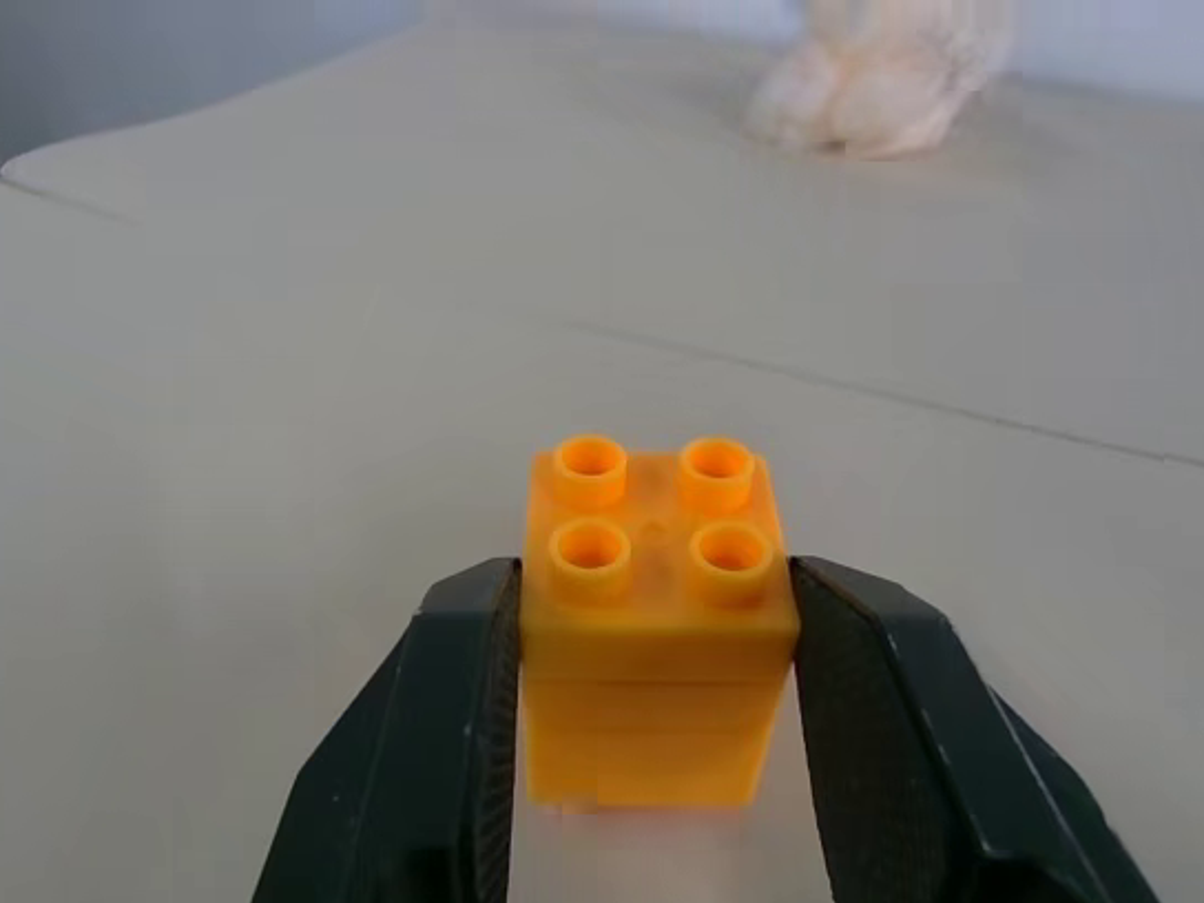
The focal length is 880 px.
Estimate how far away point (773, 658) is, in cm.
9.5
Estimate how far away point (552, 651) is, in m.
0.094
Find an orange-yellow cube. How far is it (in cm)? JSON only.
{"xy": [658, 620], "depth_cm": 9.3}
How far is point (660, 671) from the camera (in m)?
0.097
